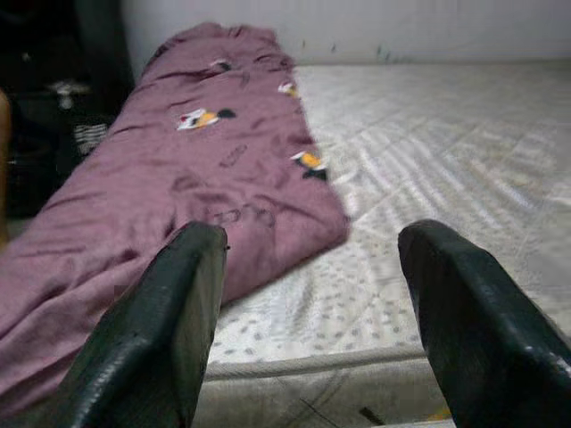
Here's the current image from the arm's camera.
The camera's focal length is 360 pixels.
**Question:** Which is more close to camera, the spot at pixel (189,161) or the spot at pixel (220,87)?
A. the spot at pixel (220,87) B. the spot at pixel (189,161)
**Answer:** B.

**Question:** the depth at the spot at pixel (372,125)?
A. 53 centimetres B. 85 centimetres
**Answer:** B.

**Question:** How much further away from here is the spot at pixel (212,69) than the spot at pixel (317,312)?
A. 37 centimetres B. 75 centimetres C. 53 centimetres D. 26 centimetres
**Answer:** B.

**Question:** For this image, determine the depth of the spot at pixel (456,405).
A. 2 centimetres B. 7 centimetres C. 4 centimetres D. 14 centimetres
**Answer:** B.

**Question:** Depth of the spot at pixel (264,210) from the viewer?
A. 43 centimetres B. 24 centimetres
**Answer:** A.

